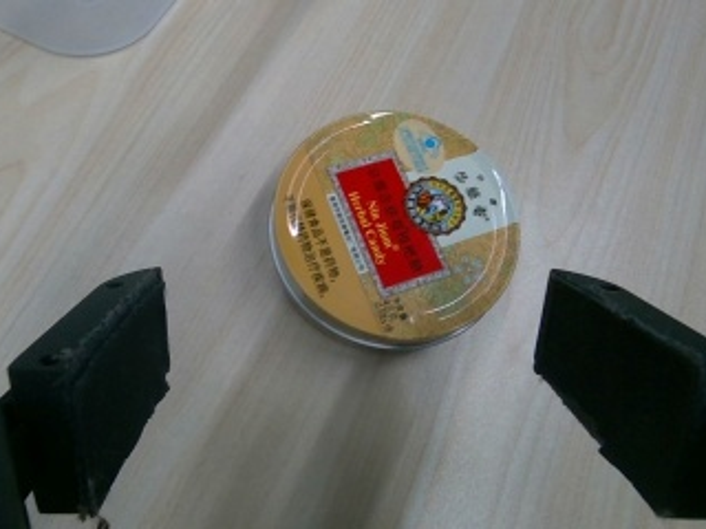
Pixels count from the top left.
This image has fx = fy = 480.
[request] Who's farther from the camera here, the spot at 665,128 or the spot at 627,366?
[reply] the spot at 665,128
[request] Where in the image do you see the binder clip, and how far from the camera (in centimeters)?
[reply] not found
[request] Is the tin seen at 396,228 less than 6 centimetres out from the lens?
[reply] no
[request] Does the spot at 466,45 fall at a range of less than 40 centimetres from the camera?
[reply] yes
